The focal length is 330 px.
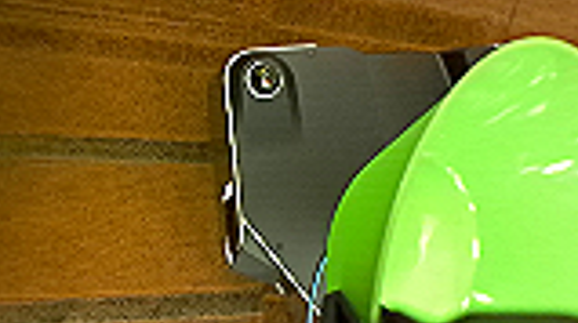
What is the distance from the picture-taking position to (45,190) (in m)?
0.65

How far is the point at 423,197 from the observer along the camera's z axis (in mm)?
171

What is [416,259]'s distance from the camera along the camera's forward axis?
172 millimetres

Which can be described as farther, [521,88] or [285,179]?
[285,179]

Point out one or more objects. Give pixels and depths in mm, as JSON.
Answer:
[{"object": "green bowl", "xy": [470, 190], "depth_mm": 179}]

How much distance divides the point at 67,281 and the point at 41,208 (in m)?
0.15

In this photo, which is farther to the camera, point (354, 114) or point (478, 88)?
point (354, 114)

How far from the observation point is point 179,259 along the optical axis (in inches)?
27.08

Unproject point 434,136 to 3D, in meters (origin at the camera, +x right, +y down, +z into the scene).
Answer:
(0.071, -0.012, 0.161)

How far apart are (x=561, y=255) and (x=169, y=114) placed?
0.70m

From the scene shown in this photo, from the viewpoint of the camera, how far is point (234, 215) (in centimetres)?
42.8

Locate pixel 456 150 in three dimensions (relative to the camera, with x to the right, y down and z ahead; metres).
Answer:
(0.085, -0.006, 0.169)

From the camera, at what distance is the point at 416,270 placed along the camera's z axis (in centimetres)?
17.2

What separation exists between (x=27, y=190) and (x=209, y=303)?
42.3cm

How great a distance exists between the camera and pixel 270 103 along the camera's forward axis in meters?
0.48

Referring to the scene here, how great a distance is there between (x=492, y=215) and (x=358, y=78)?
1.236 feet

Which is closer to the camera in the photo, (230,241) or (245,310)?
(230,241)

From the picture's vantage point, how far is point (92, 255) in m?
0.65
